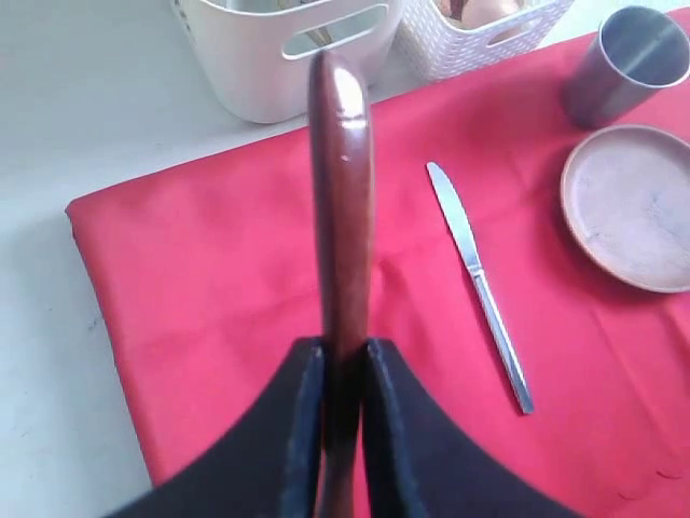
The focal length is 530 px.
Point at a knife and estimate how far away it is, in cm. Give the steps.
Location: (454, 213)
Opposite edges: (434, 163), (532, 410)
Size in pixels = sqrt((532 - 434)**2 + (410 - 163)**2) = 266 px
Actual size ~ 20.7 cm
Distance = focal length * actual size / size in pixels = 530 * 20.7 / 266 = 41.2 cm
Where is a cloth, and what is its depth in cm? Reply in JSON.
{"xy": [197, 248], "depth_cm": 39.7}
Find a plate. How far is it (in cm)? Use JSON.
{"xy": [626, 177], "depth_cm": 45.9}
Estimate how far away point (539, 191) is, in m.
0.452
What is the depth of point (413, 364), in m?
0.392
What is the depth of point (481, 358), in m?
0.400
